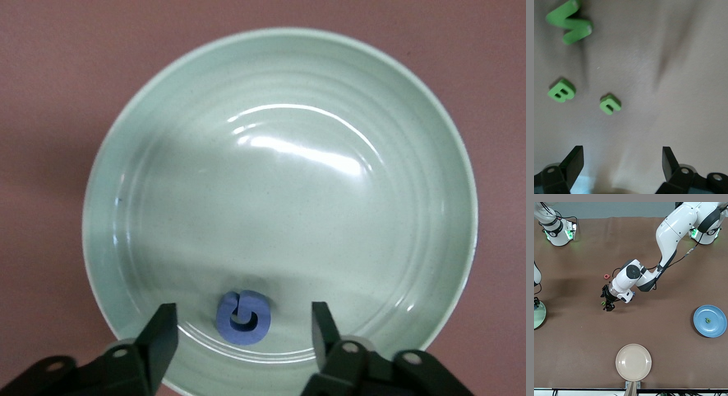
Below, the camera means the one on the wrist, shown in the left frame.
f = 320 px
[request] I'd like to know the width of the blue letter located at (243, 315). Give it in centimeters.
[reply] 3.0cm
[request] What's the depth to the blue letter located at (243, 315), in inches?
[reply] 7.0in
